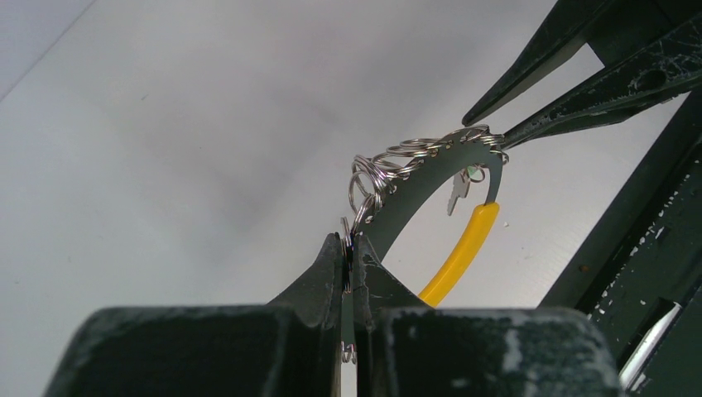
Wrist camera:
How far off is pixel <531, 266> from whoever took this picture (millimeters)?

361 mm

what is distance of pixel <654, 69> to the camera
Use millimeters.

134 mm

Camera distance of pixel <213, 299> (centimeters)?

39.7 cm

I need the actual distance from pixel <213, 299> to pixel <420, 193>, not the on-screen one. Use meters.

0.323 m

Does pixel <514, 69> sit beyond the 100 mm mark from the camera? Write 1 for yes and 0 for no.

1

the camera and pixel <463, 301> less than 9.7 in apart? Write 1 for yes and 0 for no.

0

